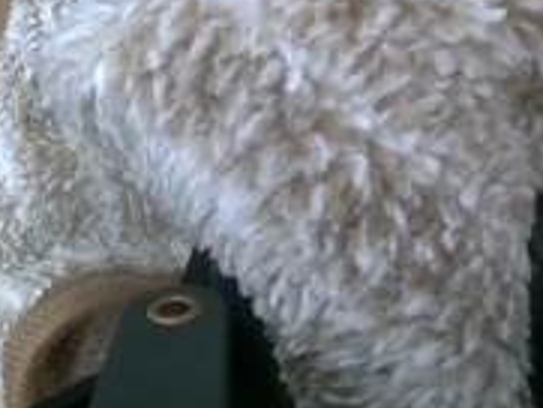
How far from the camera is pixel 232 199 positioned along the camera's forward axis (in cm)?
7.6

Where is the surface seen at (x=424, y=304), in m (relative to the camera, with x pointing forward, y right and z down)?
(0.073, 0.017, 0.011)

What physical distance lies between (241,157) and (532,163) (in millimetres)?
36

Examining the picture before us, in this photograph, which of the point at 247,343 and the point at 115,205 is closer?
the point at 247,343

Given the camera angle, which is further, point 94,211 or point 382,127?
point 94,211

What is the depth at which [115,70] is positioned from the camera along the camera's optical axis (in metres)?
0.077

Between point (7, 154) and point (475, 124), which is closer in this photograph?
point (475, 124)

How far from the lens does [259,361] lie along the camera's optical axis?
0.080m

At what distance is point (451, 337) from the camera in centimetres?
7.3

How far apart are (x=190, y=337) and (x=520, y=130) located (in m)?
0.046

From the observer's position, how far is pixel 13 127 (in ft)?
0.338

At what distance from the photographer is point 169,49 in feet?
0.250

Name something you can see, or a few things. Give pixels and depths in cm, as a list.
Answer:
- cloth (337,112): 7.3 cm

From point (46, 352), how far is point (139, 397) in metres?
0.043

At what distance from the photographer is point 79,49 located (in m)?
0.080

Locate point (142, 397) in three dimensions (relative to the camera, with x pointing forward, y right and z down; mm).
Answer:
(63, -12, 18)

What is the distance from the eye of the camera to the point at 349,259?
0.073 metres

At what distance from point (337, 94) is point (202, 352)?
3.2 centimetres
